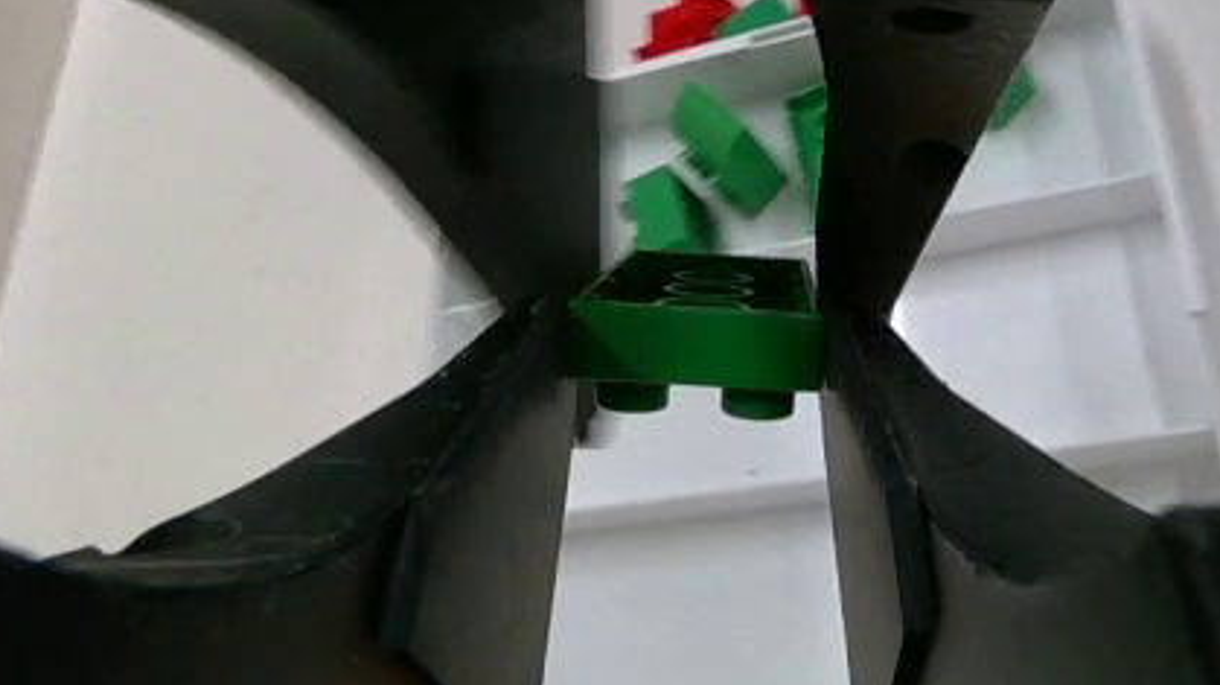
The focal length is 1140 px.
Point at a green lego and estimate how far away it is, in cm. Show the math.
Position in the image: (726, 155)
Endpoints: (676, 103), (773, 200)
Span in pixels = √((773 − 676)² + (200 − 103)²) = 137 px
Actual span ≈ 5.2 cm
Distance from the camera = focal length × actual span ÷ span in pixels = 1140 × 5.2 ÷ 137 = 43.3 cm
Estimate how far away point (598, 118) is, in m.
0.164
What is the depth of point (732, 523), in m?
0.390
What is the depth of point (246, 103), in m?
0.589
